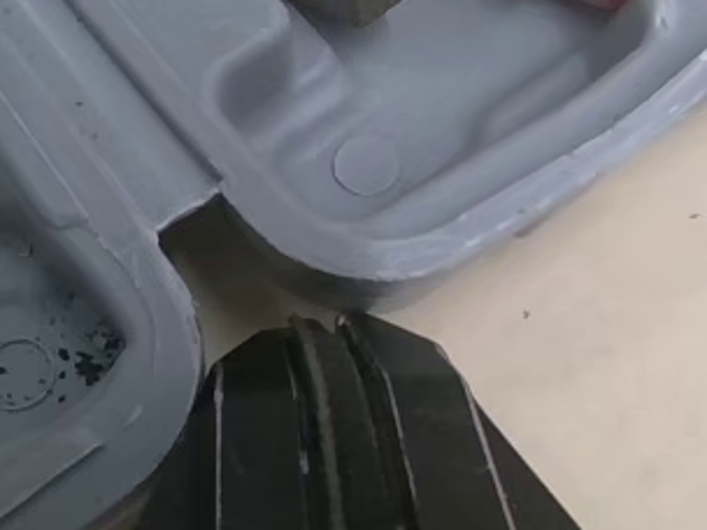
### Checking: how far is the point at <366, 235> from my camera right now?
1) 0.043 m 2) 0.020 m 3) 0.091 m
3) 0.091 m

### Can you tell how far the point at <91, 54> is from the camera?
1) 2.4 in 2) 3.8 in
2) 3.8 in

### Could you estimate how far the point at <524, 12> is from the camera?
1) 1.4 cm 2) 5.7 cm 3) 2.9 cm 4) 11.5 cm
4) 11.5 cm

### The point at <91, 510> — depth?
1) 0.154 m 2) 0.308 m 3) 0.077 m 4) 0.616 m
3) 0.077 m

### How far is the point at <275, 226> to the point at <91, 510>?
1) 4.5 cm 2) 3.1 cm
2) 3.1 cm

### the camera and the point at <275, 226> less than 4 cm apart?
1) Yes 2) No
2) No

